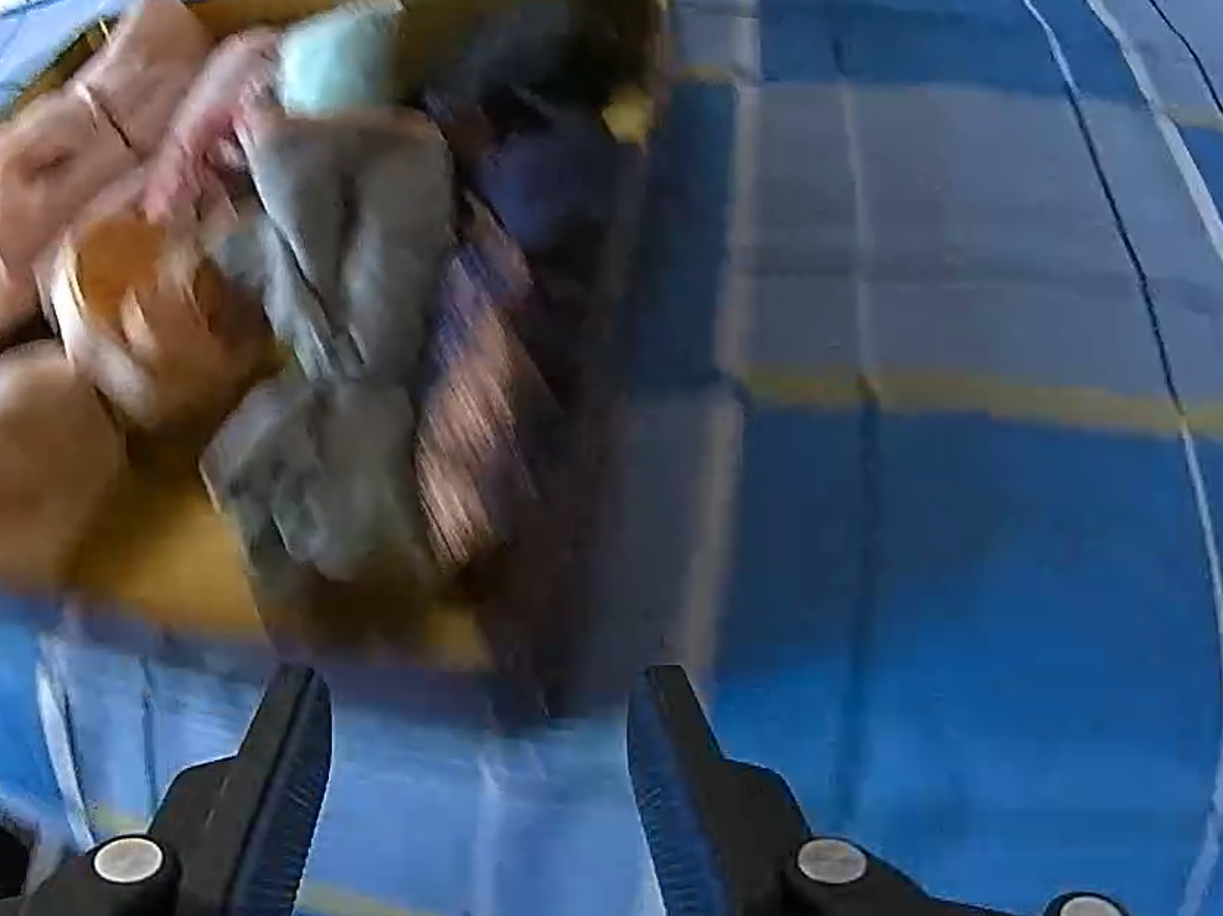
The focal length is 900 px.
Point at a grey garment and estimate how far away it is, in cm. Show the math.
Location: (313, 466)
Edge pixels: (301, 373), (323, 576)
Span in the image = √((323 − 301)² + (576 − 373)²) = 204 px
Physical span ≈ 4.6 cm
Distance from the camera = focal length × physical span / span in the image = 900 × 4.6 / 204 = 20.3 cm
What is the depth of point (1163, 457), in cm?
17.9
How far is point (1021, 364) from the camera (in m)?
0.203
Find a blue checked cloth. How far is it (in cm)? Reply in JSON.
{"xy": [1144, 433], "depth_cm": 18.4}
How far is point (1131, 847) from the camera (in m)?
0.146
